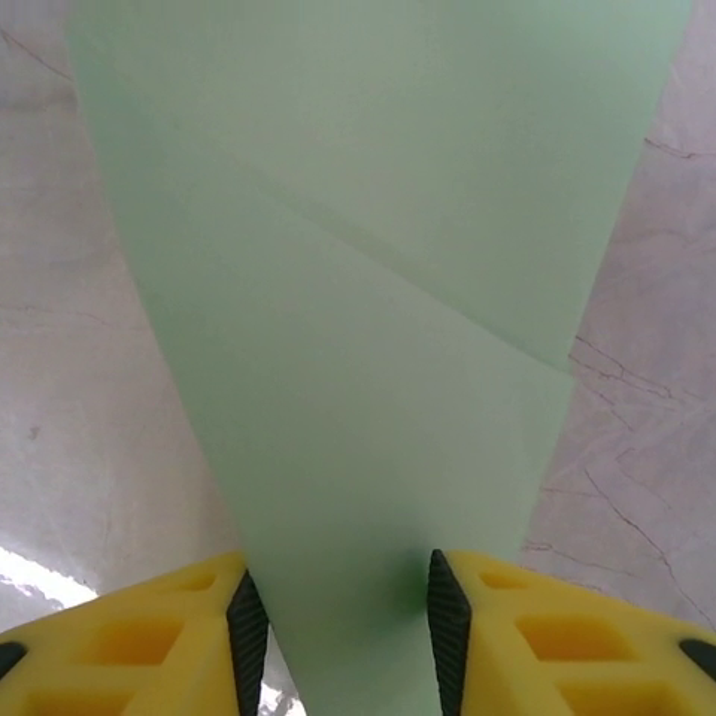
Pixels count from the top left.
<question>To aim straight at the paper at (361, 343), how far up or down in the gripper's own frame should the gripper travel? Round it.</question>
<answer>2 centimeters up</answer>
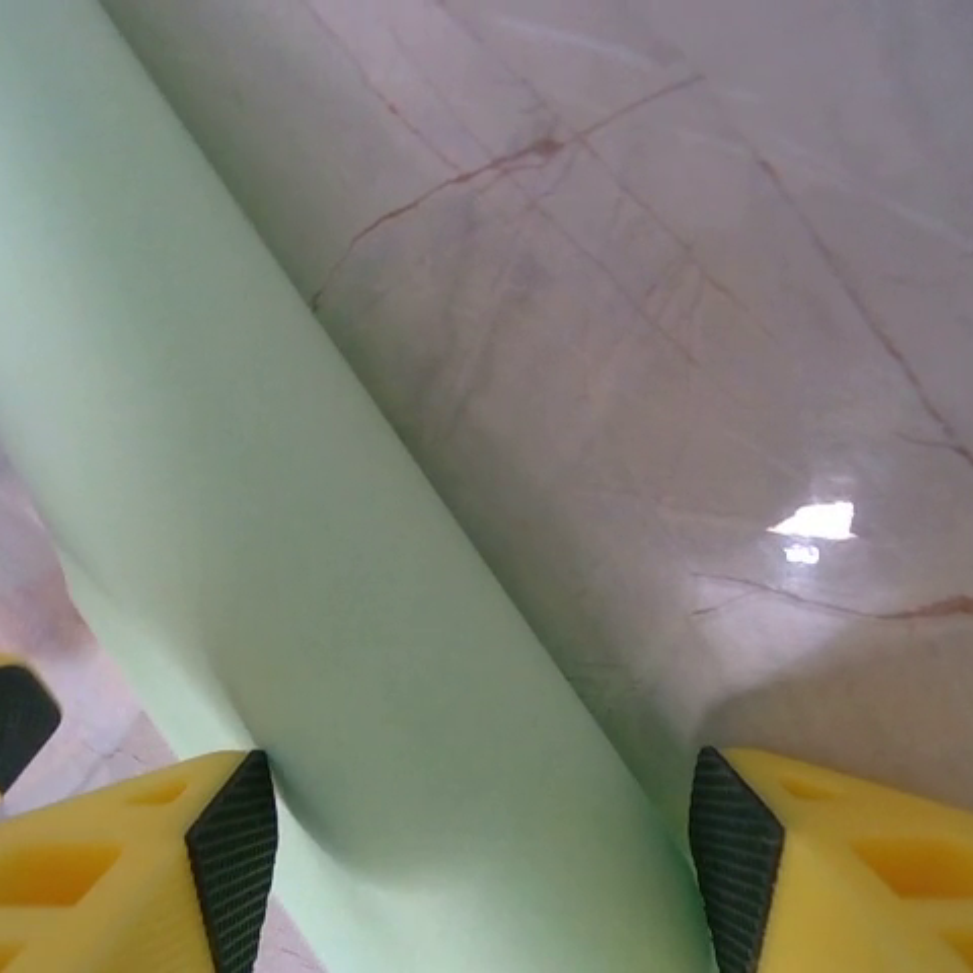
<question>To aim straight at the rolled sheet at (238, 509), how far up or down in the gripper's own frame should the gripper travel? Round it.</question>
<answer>3 centimeters up</answer>
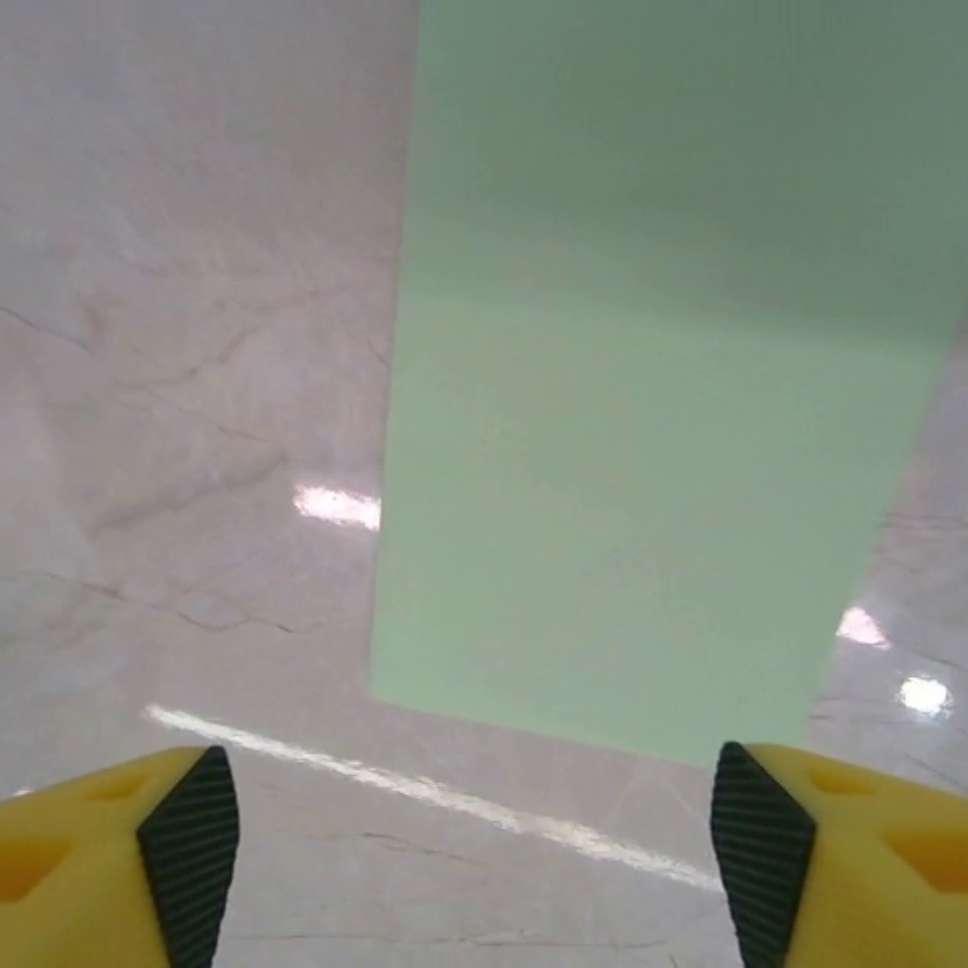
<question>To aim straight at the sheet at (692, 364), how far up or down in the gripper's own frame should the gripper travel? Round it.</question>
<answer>3 centimeters up</answer>
